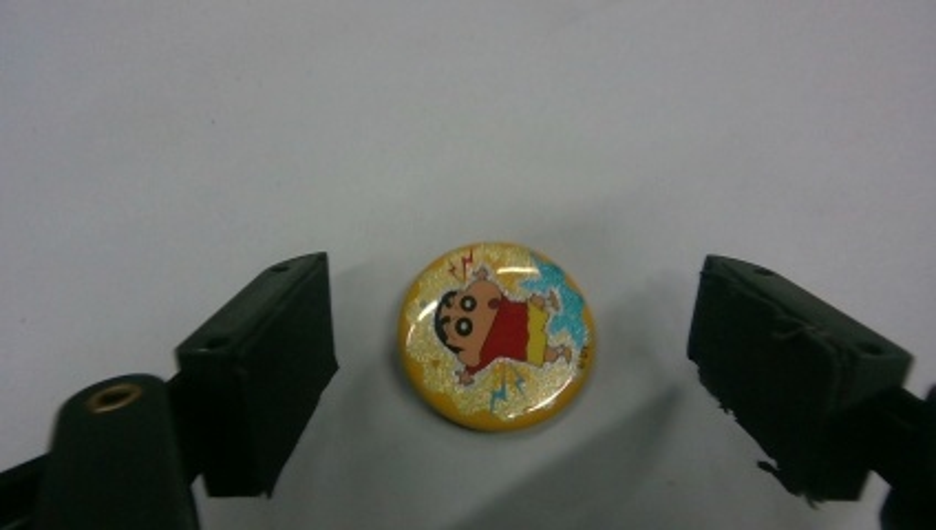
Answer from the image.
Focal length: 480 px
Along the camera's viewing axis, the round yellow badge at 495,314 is 111 mm out.
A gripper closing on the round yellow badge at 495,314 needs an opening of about 44 mm.
